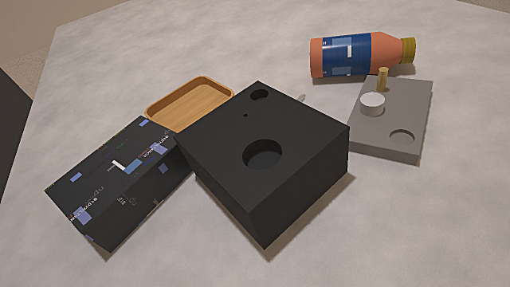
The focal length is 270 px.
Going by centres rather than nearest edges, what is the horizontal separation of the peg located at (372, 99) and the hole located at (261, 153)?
Roughly 138 millimeters
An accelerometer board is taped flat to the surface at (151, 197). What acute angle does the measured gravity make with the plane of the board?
Roughly 0 deg
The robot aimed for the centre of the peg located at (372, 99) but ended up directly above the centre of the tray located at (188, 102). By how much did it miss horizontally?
Roughly 228 millimeters
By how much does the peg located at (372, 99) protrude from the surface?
Roughly 13 millimeters
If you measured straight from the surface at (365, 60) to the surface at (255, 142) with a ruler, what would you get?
Roughly 189 millimeters
